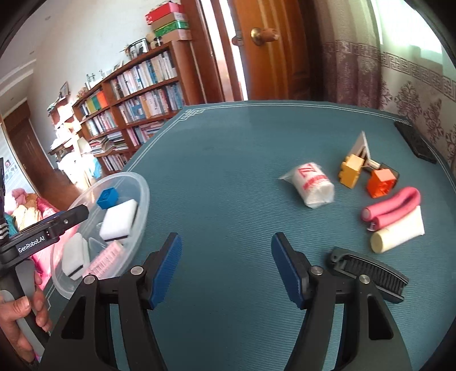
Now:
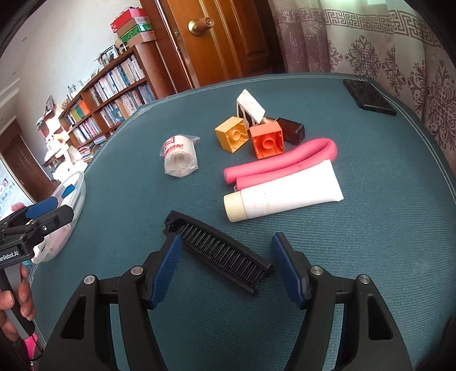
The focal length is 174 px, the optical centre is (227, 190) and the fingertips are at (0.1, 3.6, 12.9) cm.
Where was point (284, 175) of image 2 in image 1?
[401, 215]
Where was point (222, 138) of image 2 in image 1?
[348, 174]
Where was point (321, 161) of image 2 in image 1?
[415, 206]
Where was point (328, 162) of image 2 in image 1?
[419, 207]
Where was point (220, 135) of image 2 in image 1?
[347, 172]
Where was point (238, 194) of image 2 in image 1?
[386, 230]
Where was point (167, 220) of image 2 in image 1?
[334, 257]
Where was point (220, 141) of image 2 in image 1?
[342, 176]
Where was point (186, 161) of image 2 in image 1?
[329, 193]
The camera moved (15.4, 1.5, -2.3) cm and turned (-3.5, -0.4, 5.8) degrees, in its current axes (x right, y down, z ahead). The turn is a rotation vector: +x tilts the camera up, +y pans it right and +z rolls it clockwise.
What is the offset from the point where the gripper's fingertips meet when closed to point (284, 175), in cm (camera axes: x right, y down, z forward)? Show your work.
Match in image 1: (401, 215)
Lens distortion: too large to triangulate
Depth ≈ 14.2 cm
Right of the camera ≈ 4.8 cm
Down from the camera ≈ -1.3 cm
From the fingertips = (right, down, depth) - fingertips = (4.8, -1.3, 14.2) - (0.1, 3.6, 12.9) = (4.7, -4.9, 1.3) cm
Would the fingertips close on that exact spot? no
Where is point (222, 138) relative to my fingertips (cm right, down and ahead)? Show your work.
Match in image 1: (348, 174)
Lens distortion: too large to triangulate
Depth ≈ 19.6 cm
Right of the camera ≈ -0.5 cm
Down from the camera ≈ -6.0 cm
From the fingertips = (right, down, depth) - fingertips = (-0.5, -6.0, 19.6) - (0.1, 3.6, 12.9) = (-0.6, -9.6, 6.7) cm
Would the fingertips close on that exact spot? no
